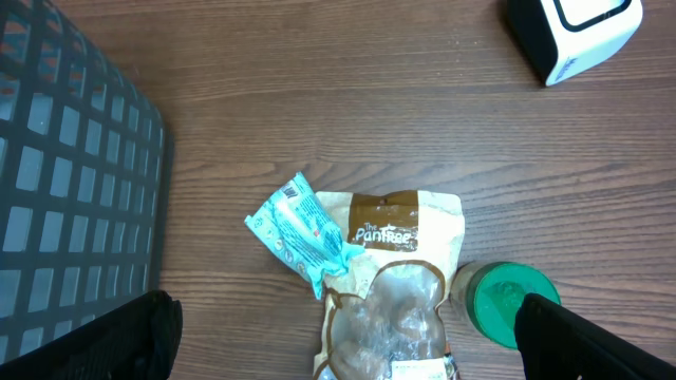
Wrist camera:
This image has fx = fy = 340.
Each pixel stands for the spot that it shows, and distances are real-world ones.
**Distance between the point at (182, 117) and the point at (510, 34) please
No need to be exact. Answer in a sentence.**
They're about 40 cm apart.

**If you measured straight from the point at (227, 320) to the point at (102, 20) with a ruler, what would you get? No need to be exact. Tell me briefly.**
Around 42 cm.

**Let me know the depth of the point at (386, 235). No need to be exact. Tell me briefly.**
About 33 cm from the camera.

